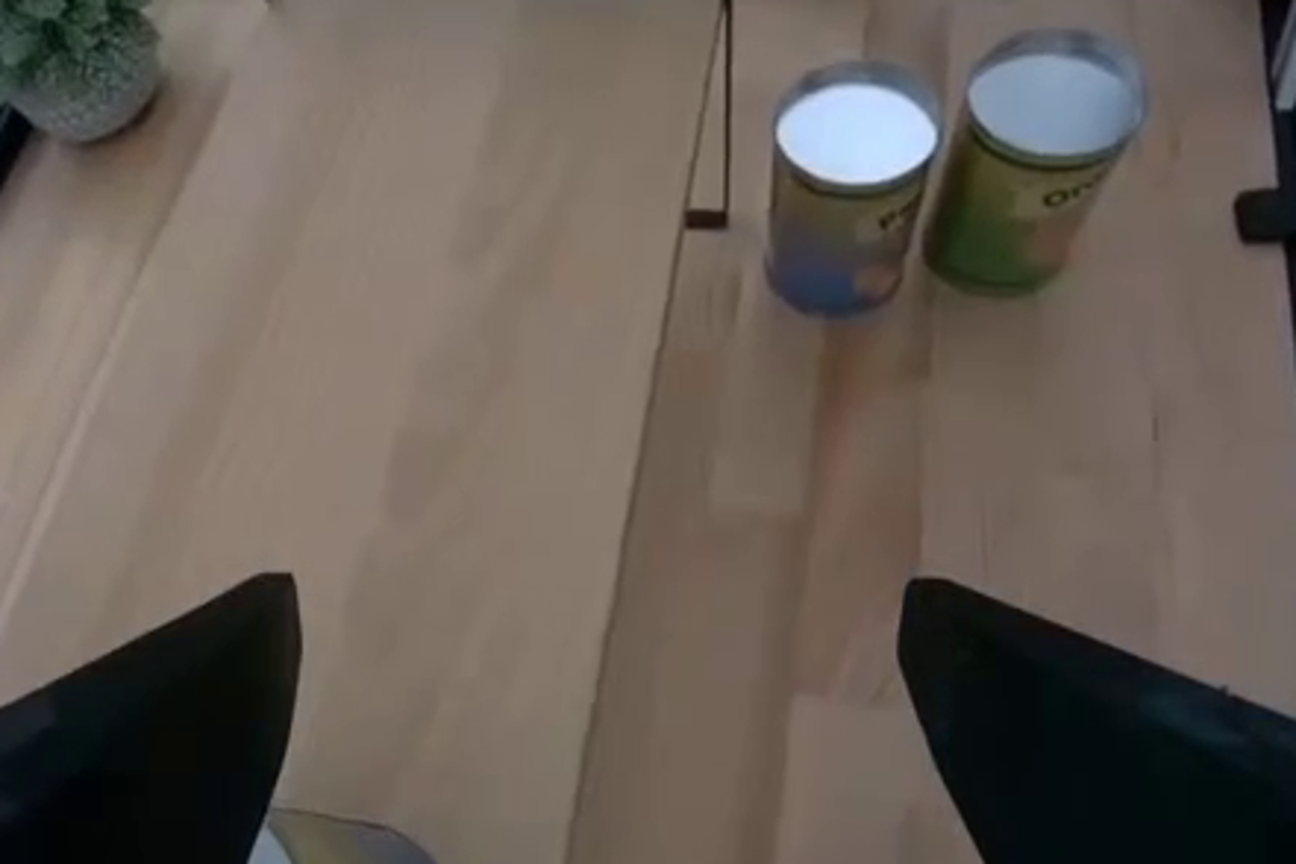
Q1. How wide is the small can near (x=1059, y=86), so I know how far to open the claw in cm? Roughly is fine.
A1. 6 cm

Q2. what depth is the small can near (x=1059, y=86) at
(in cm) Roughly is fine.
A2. About 38 cm from the camera.

